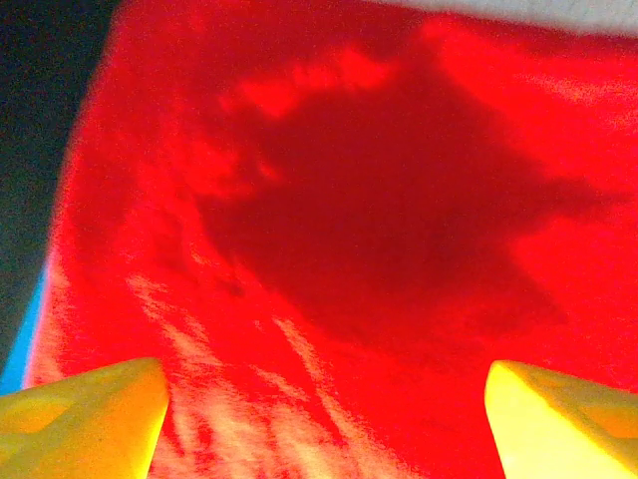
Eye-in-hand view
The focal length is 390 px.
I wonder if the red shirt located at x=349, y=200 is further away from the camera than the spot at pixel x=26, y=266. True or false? false
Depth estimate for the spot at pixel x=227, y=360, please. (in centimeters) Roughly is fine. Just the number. 15
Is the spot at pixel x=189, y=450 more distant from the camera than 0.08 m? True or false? true
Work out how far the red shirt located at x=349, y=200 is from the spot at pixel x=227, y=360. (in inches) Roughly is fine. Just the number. 3
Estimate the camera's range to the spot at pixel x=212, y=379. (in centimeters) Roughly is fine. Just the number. 15
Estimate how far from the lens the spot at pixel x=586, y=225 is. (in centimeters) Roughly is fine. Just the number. 14
